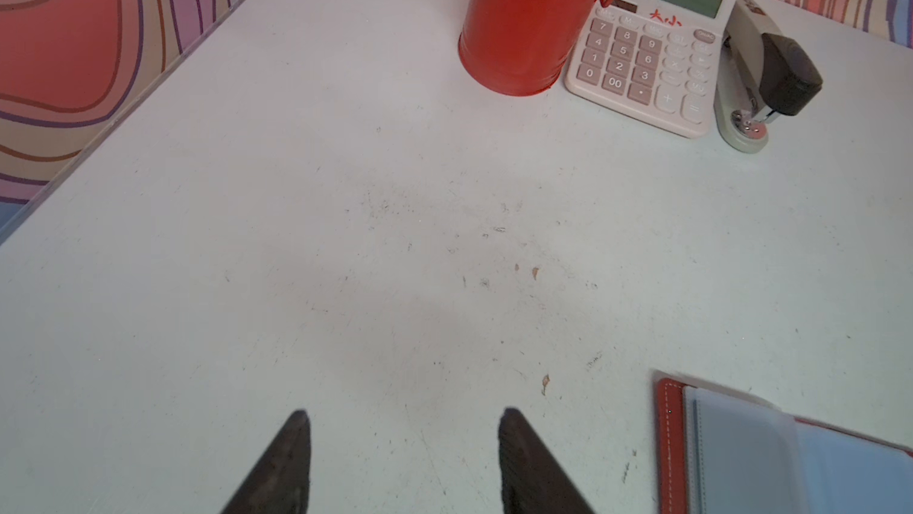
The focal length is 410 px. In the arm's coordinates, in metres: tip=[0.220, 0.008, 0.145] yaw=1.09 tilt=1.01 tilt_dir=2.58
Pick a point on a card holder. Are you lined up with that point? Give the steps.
Card holder: at (801, 488)
Where the gripper would land if it went straight down: (368, 448)
Gap right in the picture ≈ 0.230 m
Gap up in the picture ≈ -0.017 m
Picture right, in the arm's axes = (cos(yaw), sin(yaw)) = (cos(1.09), sin(1.09)) = (0.462, 0.887)
Picture up, in the arm's axes = (-sin(yaw), cos(yaw)) = (-0.887, 0.462)
Move = gap right * picture right + gap up * picture up = 0.230 * (0.462, 0.887) + (-0.017) * (-0.887, 0.462) = (0.121, 0.196) m
New position = tip + move = (0.220, 0.008) + (0.121, 0.196) = (0.341, 0.204) m
Distance to move = sqrt(0.121^2 + 0.196^2) = 0.230 m
Lined up (within 0.02 m)? 0.230 >= 0.02, so no
